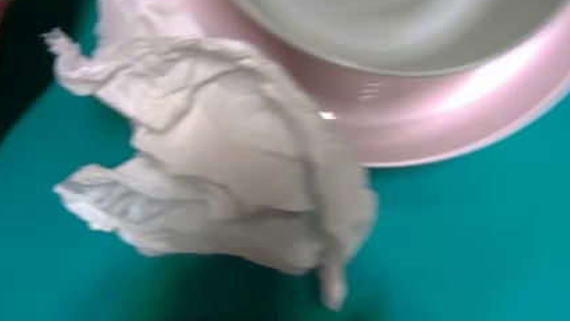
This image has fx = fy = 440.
Which one is more distant from the lens: the spot at pixel <82, 51> or the spot at pixel <217, 56>? Tell me briefly.

The spot at pixel <82, 51> is more distant.

How much farther away does the spot at pixel <30, 14> sit than the spot at pixel <297, 209>? Tell me briefly.

41 mm behind.

From the camera, how far is the spot at pixel <407, 220>? Tell me briefly.

158 mm, roughly.

